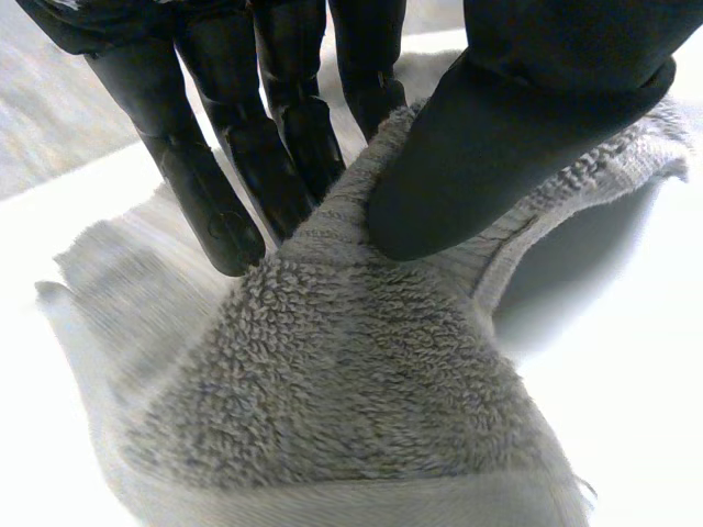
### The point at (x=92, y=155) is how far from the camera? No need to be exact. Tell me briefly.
Looks like 64 cm.

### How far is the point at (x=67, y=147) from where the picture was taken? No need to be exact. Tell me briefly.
Approximately 62 cm.

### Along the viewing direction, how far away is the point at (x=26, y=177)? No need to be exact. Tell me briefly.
60 cm.

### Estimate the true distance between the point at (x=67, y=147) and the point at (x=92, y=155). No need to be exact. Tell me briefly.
Roughly 3 cm.

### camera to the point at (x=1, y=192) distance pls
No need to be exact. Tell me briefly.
About 58 cm from the camera.

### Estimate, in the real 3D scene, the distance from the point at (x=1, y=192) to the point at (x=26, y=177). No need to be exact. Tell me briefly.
About 4 cm, straight-line.

